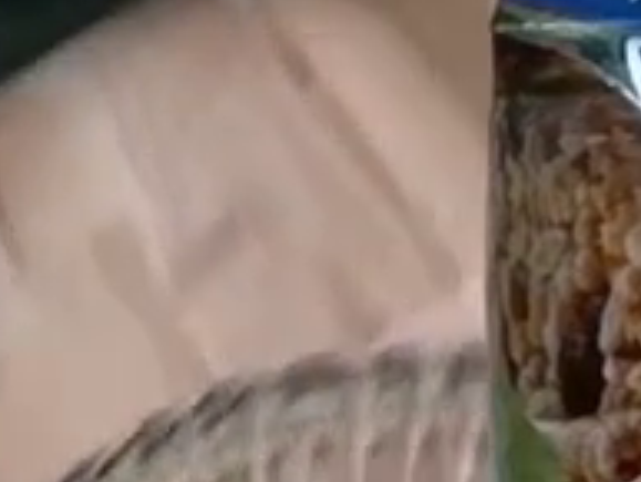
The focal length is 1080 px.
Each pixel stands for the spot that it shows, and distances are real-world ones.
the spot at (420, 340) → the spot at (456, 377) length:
19 mm
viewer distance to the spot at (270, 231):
384 mm
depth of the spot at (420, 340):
348 mm
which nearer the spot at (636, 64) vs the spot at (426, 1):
the spot at (636, 64)
